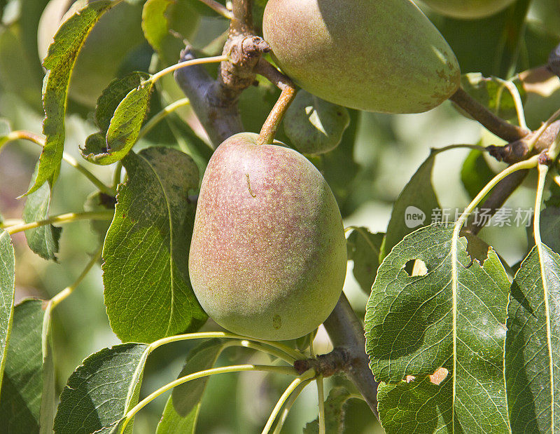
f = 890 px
the unripe green pear seen at (266, 242) breadth = 5 centimetres
the green leaf seen at (152, 248) measured length = 7 centimetres
the branch node seen at (325, 363) actual length = 2 centimetres
the unripe green pear seen at (266, 242) z distance from camera = 29 centimetres
the branch node seen at (325, 363) depth (from camera) = 34 centimetres
